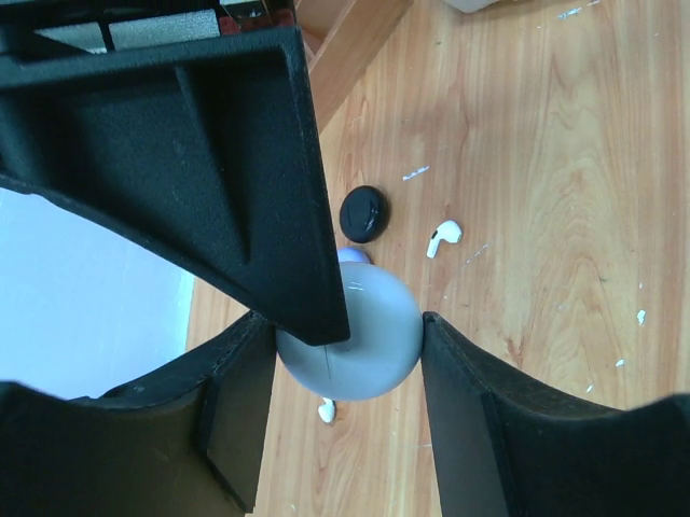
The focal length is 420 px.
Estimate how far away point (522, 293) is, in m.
0.259
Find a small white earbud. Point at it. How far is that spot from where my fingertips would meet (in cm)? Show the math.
Where the fingertips would meet: at (349, 314), depth ~ 14.9 cm
Small white earbud: at (449, 232), depth ~ 29.4 cm
Ahead = object depth - fingertip depth = 29.4 - 14.9 = 14.5 cm
Right of the fingertips ~ 6.9 cm
Down from the fingertips ~ -4.0 cm
Distance = sqrt(ahead**2 + right**2 + down**2) = sqrt(14.5**2 + 6.9**2 + (-4.0)**2) = 16.5 cm
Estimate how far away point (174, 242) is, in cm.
10.1
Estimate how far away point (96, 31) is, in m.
0.101
